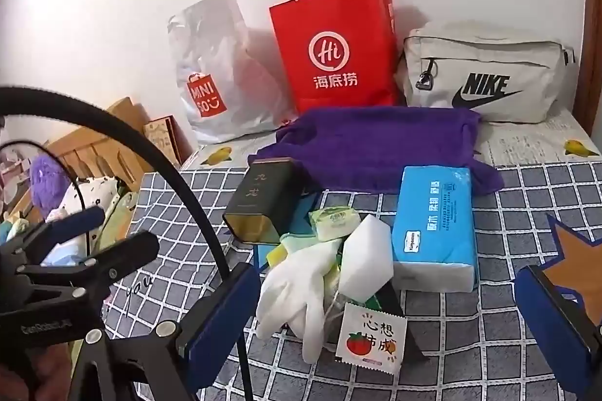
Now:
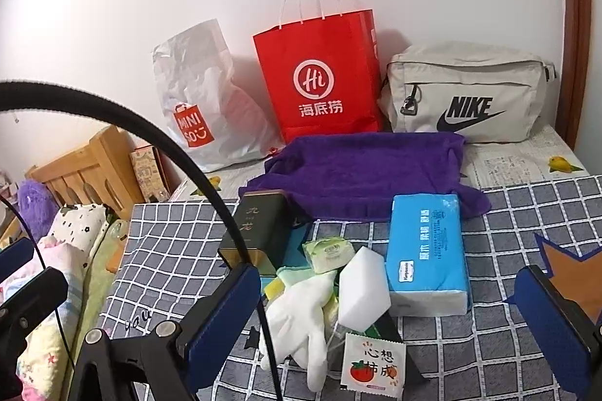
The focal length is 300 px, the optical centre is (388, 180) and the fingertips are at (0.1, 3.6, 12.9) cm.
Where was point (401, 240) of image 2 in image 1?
[409, 211]
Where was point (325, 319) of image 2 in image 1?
[325, 288]
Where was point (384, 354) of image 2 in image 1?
[383, 327]
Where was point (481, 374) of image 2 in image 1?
[483, 355]
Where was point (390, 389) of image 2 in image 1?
[387, 364]
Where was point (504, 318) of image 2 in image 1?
[511, 298]
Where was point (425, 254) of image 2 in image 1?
[433, 225]
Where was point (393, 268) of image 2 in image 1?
[398, 237]
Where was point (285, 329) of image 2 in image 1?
[283, 296]
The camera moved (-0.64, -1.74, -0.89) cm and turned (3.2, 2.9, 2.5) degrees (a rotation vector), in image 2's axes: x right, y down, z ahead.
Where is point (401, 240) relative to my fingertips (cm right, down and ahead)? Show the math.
Same point in image 1: (409, 211)
Lens distortion: too large to triangulate
Depth ≈ 34.0 cm
Right of the camera ≈ 1.6 cm
Down from the camera ≈ 7.0 cm
From the fingertips = (right, down, depth) - fingertips = (1.6, 7.0, 34.0) - (0.1, 3.6, 12.9) = (1.5, 3.4, 21.1) cm
Is that point where the fingertips would close? no
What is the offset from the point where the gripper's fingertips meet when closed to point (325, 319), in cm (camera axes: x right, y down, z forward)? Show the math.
Same point in image 1: (325, 288)
Lens distortion: too large to triangulate
Depth ≈ 28.6 cm
Right of the camera ≈ -6.6 cm
Down from the camera ≈ 14.6 cm
From the fingertips = (right, down, depth) - fingertips = (-6.6, 14.6, 28.6) - (0.1, 3.6, 12.9) = (-6.7, 11.0, 15.7) cm
Is that point where the fingertips would close? no
